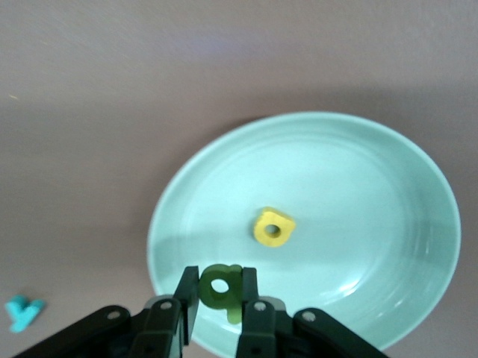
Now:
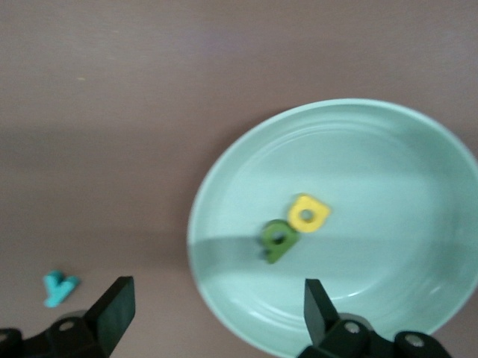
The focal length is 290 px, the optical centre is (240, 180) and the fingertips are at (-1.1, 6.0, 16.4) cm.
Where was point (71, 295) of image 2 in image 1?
[37, 318]
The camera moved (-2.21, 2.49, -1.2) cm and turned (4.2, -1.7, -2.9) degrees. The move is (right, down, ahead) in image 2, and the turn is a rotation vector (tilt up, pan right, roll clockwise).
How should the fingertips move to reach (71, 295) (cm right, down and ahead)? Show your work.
Match in image 1: (37, 318)
Lens distortion: small
With the camera's turn undone = (37, 318) rotated by (-4.2, 1.7, 2.9) degrees = (35, 331)
Shift in x = 35 - 71 = -36 px
Pixels from centre = 35 - 240 = -205 px
Depth = (focal length × move right - pixels from centre × move ahead) / shift = (290 × (-2.21) - (-205) × (-1.2)) / (-36) = (-640.9 - 246) / (-36) = -886.9 / (-36) = 24.6 cm
Right of the camera ≈ -14.6 cm
Down from the camera ≈ 10.0 cm
Offset = (right, down, depth) - fingertips = (-14.6, 10.0, 24.6) - (-1.1, 6.0, 16.4) = (-13.5, 4.0, 8.2) cm
Is that point where the fingertips would close? no
